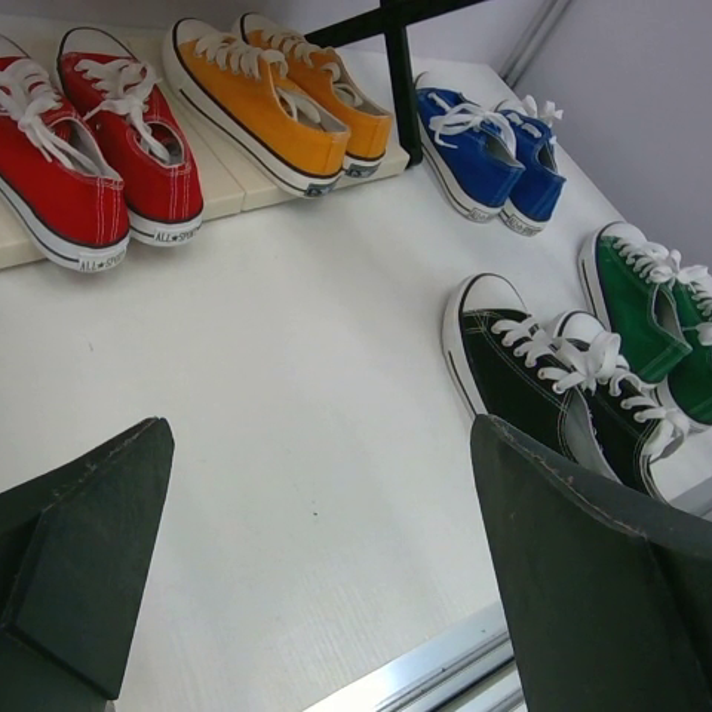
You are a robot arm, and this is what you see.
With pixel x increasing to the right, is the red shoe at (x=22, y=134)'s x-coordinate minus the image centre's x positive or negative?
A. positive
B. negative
B
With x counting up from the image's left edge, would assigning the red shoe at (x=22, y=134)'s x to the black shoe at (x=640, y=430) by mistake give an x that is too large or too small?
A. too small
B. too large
A
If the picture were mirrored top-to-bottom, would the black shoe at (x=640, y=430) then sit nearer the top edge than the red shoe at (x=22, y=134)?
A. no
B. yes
B
